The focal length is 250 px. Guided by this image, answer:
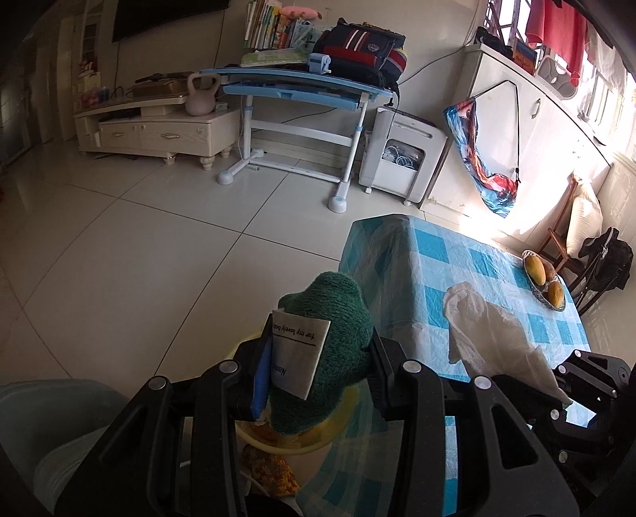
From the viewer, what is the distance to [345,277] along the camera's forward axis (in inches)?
4.11

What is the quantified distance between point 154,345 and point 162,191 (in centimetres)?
81.5

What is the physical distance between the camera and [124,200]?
940mm

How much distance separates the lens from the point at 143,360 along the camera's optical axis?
503 mm

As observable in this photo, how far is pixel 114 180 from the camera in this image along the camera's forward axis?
1.046 meters

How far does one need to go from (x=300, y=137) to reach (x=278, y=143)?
0.500ft

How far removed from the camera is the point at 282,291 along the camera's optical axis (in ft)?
2.489

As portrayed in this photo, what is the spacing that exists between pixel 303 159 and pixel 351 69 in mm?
785

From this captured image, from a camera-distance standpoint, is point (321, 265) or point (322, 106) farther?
point (322, 106)

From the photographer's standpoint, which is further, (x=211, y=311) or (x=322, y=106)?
(x=322, y=106)

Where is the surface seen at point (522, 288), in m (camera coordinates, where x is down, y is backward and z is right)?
(0.054, -0.322, 0.371)

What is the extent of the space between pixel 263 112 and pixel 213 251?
37.20 inches

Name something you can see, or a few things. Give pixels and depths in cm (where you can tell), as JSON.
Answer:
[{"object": "table", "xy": [437, 255], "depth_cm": 32.7}, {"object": "desk", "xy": [298, 86], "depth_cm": 80.4}, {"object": "fruit basket", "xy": [542, 290]}]

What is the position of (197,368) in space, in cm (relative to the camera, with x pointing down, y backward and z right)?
(28.4, -53.4, -30.5)

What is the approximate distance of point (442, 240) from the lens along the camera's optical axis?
35.5 cm

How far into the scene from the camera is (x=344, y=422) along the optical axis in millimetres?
314

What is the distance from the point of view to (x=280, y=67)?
0.766 m

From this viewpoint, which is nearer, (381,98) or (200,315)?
(200,315)
